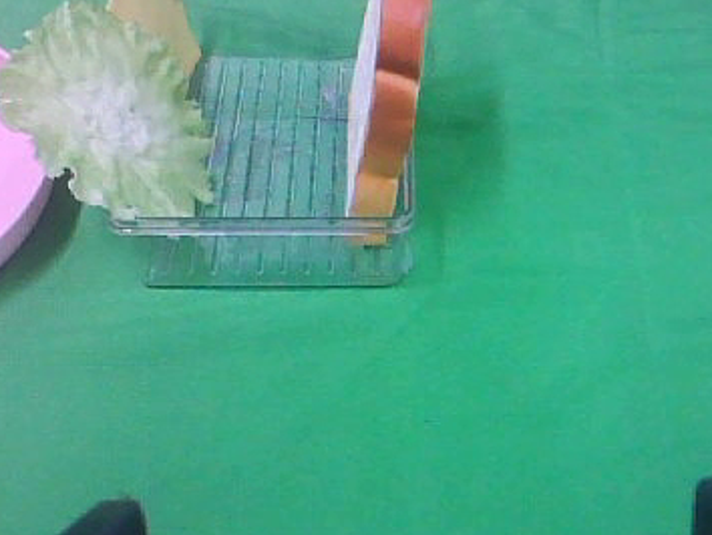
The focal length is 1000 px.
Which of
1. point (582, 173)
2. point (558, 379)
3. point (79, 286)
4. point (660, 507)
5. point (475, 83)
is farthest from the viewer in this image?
point (475, 83)

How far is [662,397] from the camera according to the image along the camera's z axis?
1.363 ft

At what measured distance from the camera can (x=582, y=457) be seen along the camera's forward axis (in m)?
0.396

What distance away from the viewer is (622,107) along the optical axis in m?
0.544

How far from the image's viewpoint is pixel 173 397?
0.422 metres

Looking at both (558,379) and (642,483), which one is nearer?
(642,483)

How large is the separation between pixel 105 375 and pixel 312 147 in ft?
0.543

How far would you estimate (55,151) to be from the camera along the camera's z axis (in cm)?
42.3

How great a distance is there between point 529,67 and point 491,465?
26.3cm

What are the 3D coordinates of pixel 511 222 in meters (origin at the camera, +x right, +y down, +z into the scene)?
(0.076, -0.022, 0.487)

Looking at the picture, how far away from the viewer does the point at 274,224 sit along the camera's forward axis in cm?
43.9

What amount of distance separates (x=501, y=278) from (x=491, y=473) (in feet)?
0.341

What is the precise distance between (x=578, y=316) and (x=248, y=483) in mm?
163

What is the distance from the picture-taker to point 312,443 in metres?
0.405

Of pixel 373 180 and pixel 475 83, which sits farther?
pixel 475 83

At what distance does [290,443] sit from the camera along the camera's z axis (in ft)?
1.330

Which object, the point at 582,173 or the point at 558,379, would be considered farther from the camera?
the point at 582,173

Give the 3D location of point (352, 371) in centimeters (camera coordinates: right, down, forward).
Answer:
(-0.1, 4.4, 42.8)

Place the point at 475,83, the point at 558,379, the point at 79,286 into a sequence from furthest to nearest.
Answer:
the point at 475,83, the point at 79,286, the point at 558,379

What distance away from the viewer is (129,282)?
0.466 meters

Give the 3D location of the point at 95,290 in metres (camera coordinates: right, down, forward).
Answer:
(-0.118, 0.011, 0.463)

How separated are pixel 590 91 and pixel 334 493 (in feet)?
0.932

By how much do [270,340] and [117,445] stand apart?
78mm
